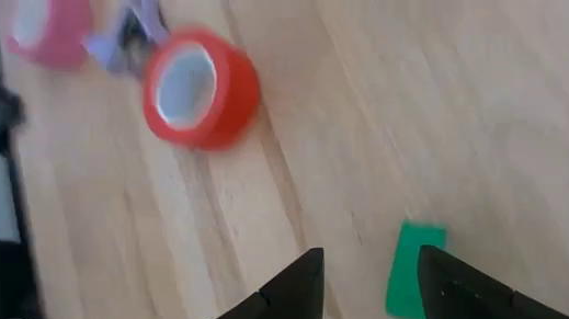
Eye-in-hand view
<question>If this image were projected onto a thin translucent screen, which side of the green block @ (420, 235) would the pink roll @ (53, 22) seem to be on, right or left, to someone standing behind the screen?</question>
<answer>right</answer>
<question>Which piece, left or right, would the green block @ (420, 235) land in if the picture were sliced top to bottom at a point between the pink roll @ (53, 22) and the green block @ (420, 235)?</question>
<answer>right</answer>
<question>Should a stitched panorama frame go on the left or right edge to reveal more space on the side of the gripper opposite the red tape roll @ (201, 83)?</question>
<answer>right</answer>
